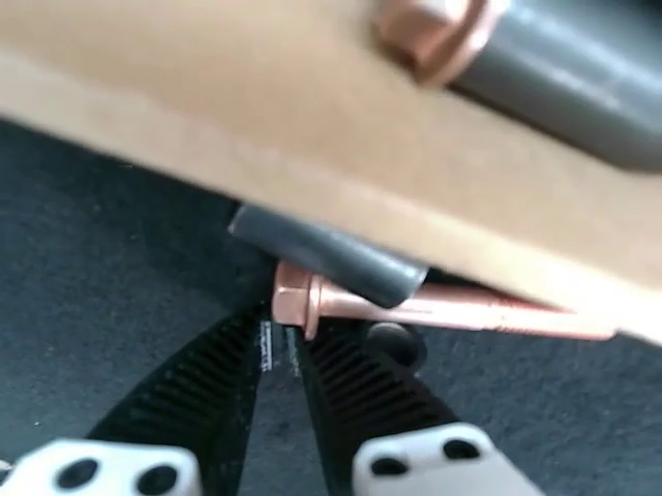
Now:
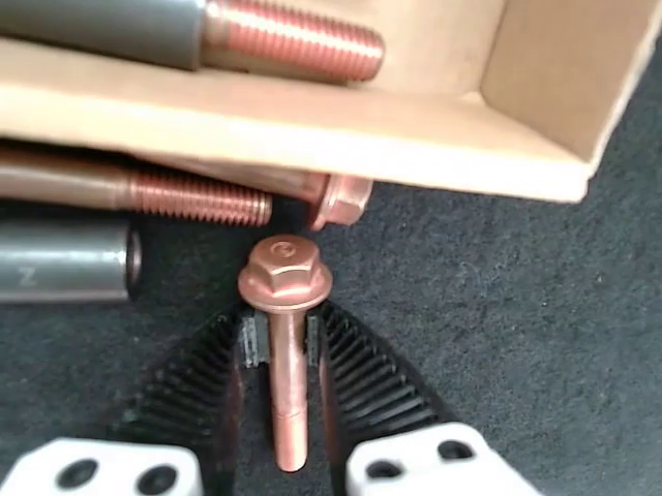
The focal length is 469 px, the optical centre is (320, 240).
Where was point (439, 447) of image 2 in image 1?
on the gripper
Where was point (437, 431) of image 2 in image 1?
on the gripper
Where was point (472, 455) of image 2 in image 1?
on the gripper
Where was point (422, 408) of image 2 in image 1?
on the gripper
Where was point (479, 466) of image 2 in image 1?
on the gripper
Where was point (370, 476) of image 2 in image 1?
on the gripper
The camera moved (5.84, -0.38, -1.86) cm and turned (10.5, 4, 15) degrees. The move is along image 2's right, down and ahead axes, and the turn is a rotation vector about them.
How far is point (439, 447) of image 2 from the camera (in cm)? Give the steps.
Same point in image 1: it moves with the camera, so can't triangulate
Estimated depth ≈ 7.7 cm
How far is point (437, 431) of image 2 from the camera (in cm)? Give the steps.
Same point in image 1: it moves with the camera, so can't triangulate
Estimated depth ≈ 8.0 cm
